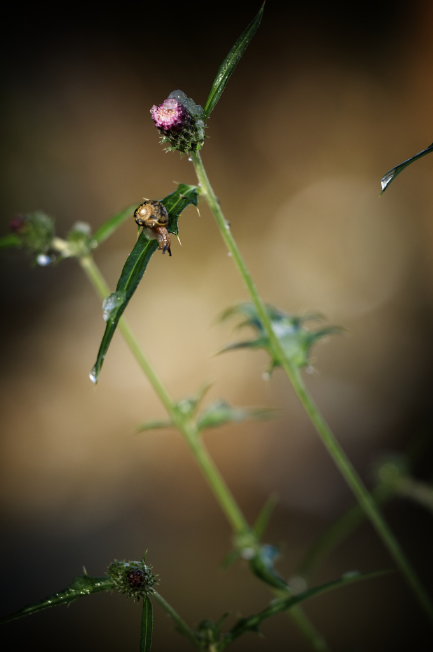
Say the depth of the drooping leaf at (138, 271). (in mm) about 122 mm
Let's figure out how wide the thistle flower bud at (179, 123) is. (in mm) about 15 mm
What's the end-to-end length of the drooping leaf at (138, 271)? (in mm) about 49 mm
